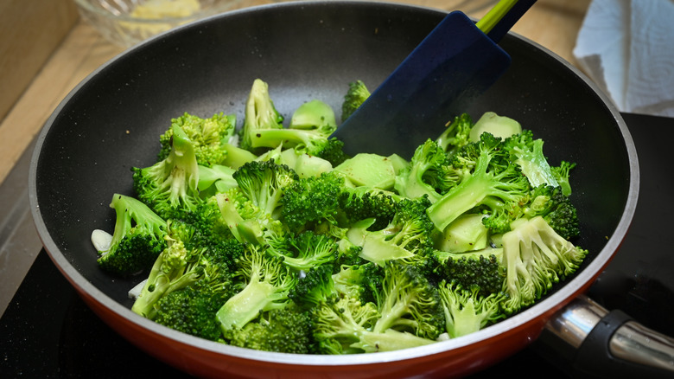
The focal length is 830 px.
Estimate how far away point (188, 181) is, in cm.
36.8
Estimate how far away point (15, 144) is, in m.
0.457
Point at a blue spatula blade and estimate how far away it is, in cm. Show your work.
Location: (426, 89)
Opposite edges: (348, 153), (488, 37)
Apparent size = √((488 - 348)² + (153 - 37)²) = 182 px
Physical size ≈ 8.3 cm
Distance from the camera = focal length · physical size / apparent size = 830 · 8.3 / 182 = 37.9 cm
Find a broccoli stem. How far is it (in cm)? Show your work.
Location: (388, 341)
Opposite edges: (351, 344), (435, 341)
Apparent size = √((435 - 351)² + (344 - 341)²) = 84 px
Physical size ≈ 3.0 cm
Distance from the camera = focal length · physical size / apparent size = 830 · 3.0 / 84 = 29.6 cm
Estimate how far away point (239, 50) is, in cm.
43.5
